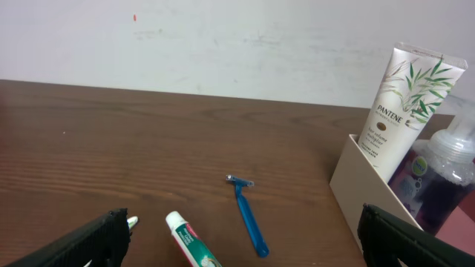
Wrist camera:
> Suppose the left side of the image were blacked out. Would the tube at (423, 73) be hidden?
no
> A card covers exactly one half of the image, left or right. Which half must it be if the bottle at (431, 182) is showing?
left
